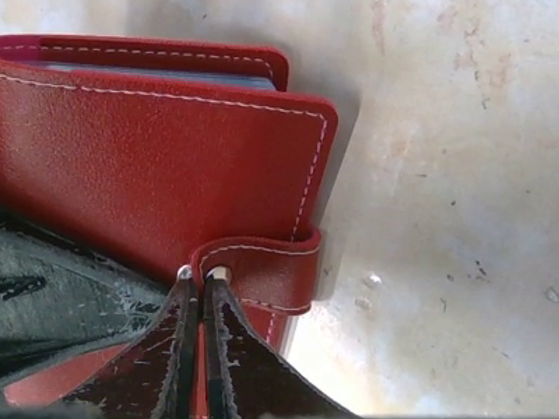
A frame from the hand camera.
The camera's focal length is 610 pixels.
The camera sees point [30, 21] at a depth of 0.219 m.
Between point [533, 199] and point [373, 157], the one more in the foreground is point [533, 199].
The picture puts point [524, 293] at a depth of 0.123 m.
